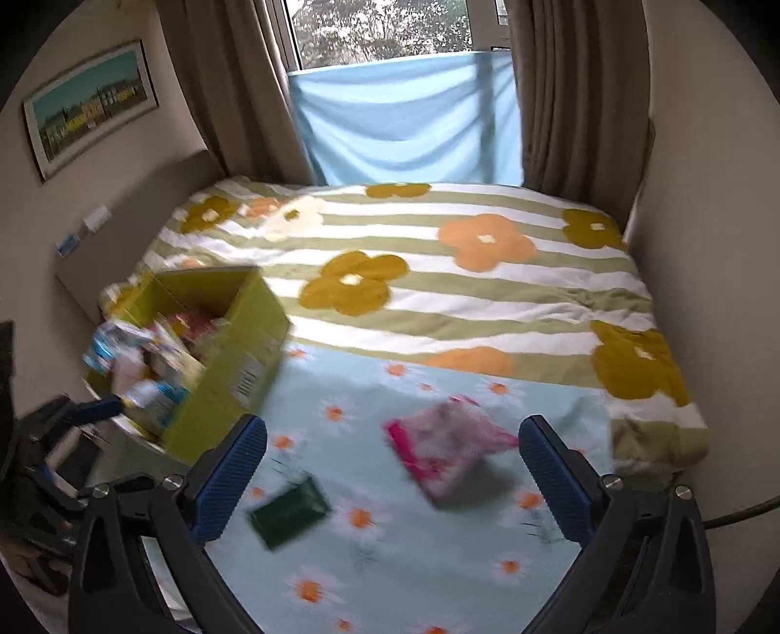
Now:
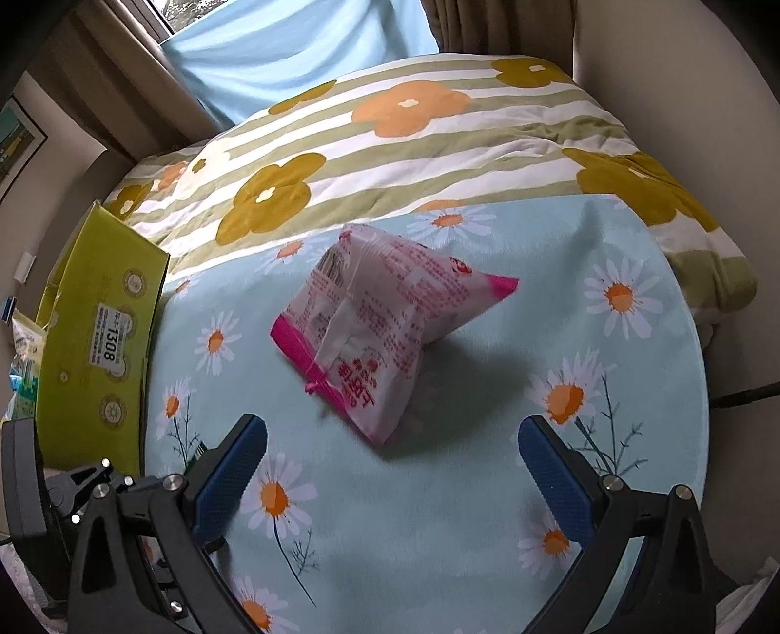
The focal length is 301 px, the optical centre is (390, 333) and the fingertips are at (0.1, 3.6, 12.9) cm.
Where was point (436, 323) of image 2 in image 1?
[484, 452]
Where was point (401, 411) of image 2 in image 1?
[455, 487]
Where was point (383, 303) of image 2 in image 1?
[464, 438]
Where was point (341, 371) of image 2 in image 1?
[429, 461]
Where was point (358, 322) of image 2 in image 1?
[447, 442]
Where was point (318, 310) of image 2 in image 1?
[425, 428]
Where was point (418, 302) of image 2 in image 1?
[481, 444]
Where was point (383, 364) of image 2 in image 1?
[455, 465]
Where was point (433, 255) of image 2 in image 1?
[492, 423]
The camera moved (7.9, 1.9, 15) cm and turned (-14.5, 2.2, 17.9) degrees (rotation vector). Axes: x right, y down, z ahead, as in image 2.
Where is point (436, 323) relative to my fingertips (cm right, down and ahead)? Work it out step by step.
Match in image 1: (484, 452)
Lens distortion: too large to triangulate
Depth by eye ≈ 12.5 cm
Right of the camera = (x - centre x) × depth / focal length = (436 - 390) × 12.5 / 301 = 1.9 cm
Down from the camera = (y - centre y) × depth / focal length = (323 - 333) × 12.5 / 301 = -0.4 cm
From the fingertips = (right, down, depth) - fingertips = (1.9, -0.4, 12.5) - (0.1, 3.6, 12.9) = (1.8, -4.0, -0.4) cm
Would closing now pinch that exact spot? no
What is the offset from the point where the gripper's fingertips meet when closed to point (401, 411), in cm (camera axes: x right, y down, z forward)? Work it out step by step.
Match in image 1: (455, 487)
Lens distortion: too large to triangulate
Depth by eye ≈ 14.1 cm
Right of the camera = (x - centre x) × depth / focal length = (401 - 390) × 14.1 / 301 = 0.5 cm
Down from the camera = (y - centre y) × depth / focal length = (411 - 333) × 14.1 / 301 = 3.7 cm
From the fingertips = (right, down, depth) - fingertips = (0.5, 3.7, 14.1) - (0.1, 3.6, 12.9) = (0.4, 0.1, 1.2) cm
Would closing now pinch that exact spot? maybe
